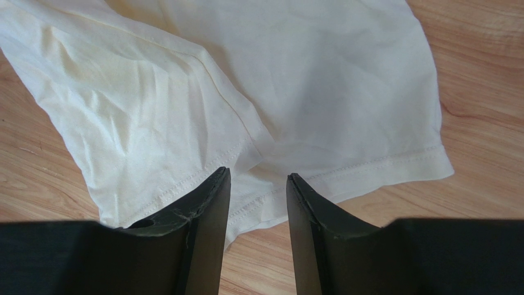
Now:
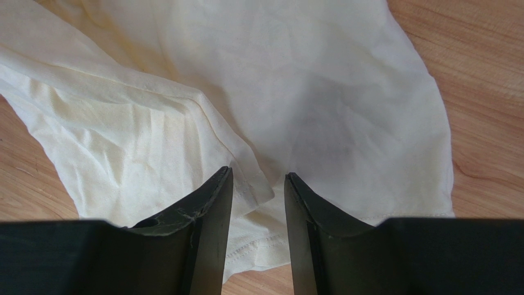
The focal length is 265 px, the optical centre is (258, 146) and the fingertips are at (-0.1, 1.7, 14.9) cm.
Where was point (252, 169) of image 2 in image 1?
[255, 124]
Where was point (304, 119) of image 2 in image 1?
[301, 71]
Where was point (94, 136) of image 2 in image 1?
[102, 100]
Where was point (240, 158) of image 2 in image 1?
[243, 115]
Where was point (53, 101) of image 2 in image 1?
[63, 60]
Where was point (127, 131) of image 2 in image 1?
[132, 94]
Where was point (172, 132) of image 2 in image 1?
[176, 93]
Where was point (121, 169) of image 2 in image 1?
[127, 135]
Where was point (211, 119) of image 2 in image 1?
[214, 77]
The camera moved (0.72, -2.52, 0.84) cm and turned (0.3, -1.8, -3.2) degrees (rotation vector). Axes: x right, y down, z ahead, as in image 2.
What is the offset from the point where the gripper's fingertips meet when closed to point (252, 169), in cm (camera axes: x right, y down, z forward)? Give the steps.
Match in image 1: (255, 124)
Lens distortion: small
Without the rotation = (255, 124) rotated by (-0.3, 1.8, 3.2) degrees = (265, 125)
Parallax in y = 125 − 169 = -44 px
Pixels from centre = 125 − 146 = -21 px
Depth = (focal length × move down − pixels from centre × move ahead) / parallax = (265 × (-2.52) − (-21) × 0.84) / (-44) = (-667.8 − (-17.64)) / (-44) = -650.16 / (-44) = 14.8 cm
Right of the camera = (x − centre x) × depth / focal length = (252 − 258) × 14.8 / 265 = -0.3 cm
Down from the camera = (y − centre y) × depth / focal length = (169 − 146) × 14.8 / 265 = 1.3 cm
Offset = (right, down, depth) − fingertips = (-0.3, 1.3, 14.8) − (-0.1, 1.7, 14.9) = (-0.2, -0.4, -0.1) cm
Is that point where the fingertips would close? yes
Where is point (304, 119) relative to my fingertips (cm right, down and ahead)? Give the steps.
Match in image 1: (301, 71)
Lens distortion: small
Without the rotation = (301, 71) rotated by (-0.3, 1.8, 3.2) degrees = (314, 75)
Parallax in y = 75 − 119 = -44 px
Pixels from centre = 75 − 146 = -71 px
Depth = (focal length × move down − pixels from centre × move ahead) / parallax = (265 × (-2.52) − (-71) × 0.84) / (-44) = (-667.8 − (-59.64)) / (-44) = -608.16 / (-44) = 13.8 cm
Right of the camera = (x − centre x) × depth / focal length = (304 − 258) × 13.8 / 265 = 2.4 cm
Down from the camera = (y − centre y) × depth / focal length = (119 − 146) × 13.8 / 265 = -1.4 cm
Offset = (right, down, depth) − fingertips = (2.4, -1.4, 13.8) − (-0.1, 1.7, 14.9) = (2.5, -3.1, -1.1) cm
Is that point where the fingertips would close? no
